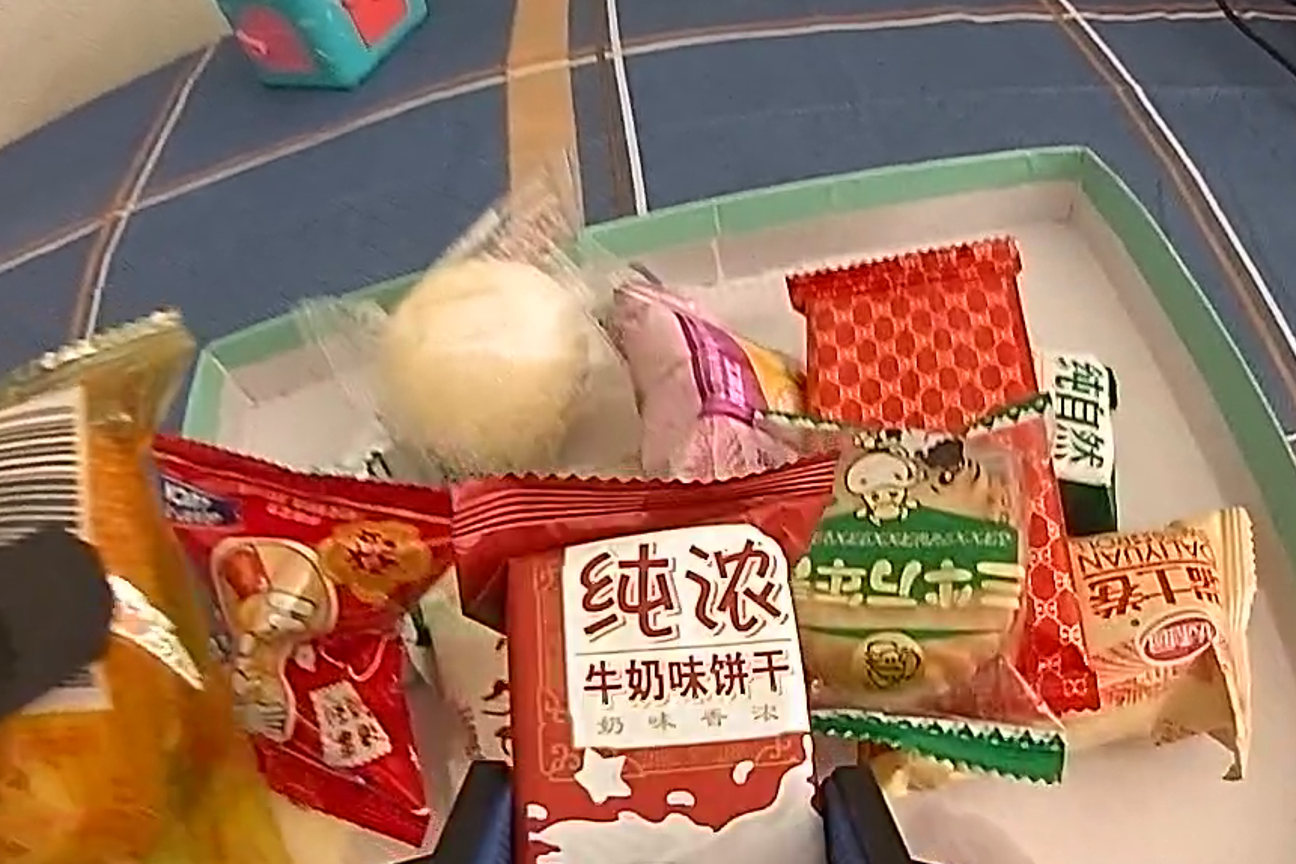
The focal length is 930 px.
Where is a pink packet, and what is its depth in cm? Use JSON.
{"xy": [690, 387], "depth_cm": 20.5}
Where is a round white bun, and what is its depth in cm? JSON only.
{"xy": [486, 365], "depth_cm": 22.3}
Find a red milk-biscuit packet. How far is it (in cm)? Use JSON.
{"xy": [667, 703], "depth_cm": 11.3}
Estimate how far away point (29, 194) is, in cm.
41.2
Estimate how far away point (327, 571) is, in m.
0.171
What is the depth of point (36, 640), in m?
0.094
